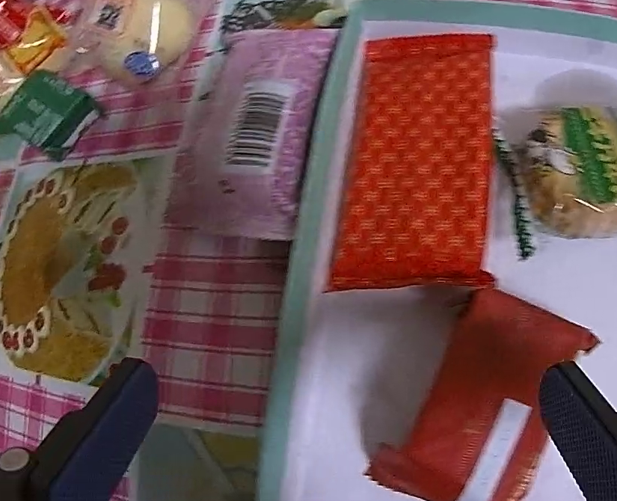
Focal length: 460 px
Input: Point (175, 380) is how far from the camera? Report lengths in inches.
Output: 7.0 in
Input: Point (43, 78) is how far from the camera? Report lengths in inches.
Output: 9.0 in
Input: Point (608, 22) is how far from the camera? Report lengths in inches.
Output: 6.2 in
